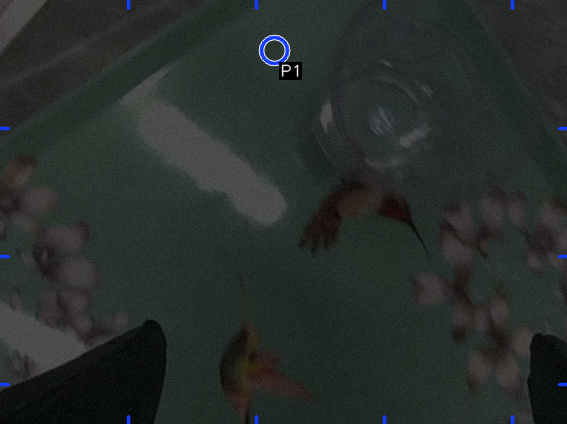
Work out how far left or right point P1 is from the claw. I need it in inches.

Left: 1.7 in

